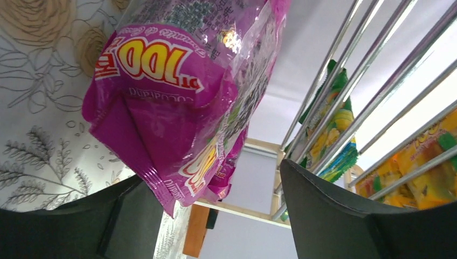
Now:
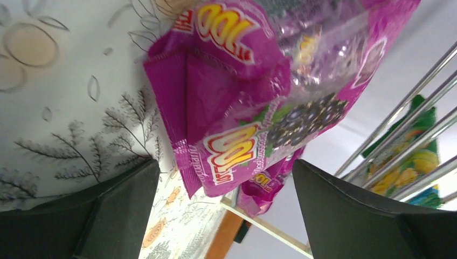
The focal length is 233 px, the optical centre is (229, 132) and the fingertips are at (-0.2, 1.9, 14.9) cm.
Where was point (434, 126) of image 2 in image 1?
[346, 85]
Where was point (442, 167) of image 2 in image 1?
[355, 121]
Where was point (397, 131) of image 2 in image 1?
[321, 96]
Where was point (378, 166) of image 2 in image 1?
[311, 130]
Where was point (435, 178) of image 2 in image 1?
[352, 133]
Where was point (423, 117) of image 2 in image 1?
[337, 79]
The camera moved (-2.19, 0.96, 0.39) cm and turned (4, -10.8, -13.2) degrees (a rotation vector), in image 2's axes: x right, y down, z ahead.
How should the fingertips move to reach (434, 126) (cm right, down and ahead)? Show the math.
In image 1: (346, 85)
Lens distortion: small, but the parallax is too slight for a reliable depth
Depth ≈ 22.3 cm
Right of the camera ≈ 20.0 cm
Down from the camera ≈ -0.5 cm
From the fingertips = (right, down, depth) - fingertips = (20.0, -0.5, 22.3) - (-0.2, 1.9, 14.9) = (20.2, -2.4, 7.4) cm
Between the fingers? no
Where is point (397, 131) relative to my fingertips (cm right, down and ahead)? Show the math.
In image 1: (321, 96)
Lens distortion: small, but the parallax is too slight for a reliable depth
Depth ≈ 30.0 cm
Right of the camera ≈ 22.0 cm
Down from the camera ≈ -0.1 cm
From the fingertips = (right, down, depth) - fingertips = (22.0, -0.1, 30.0) - (-0.2, 1.9, 14.9) = (22.2, -2.0, 15.1) cm
Between the fingers? no
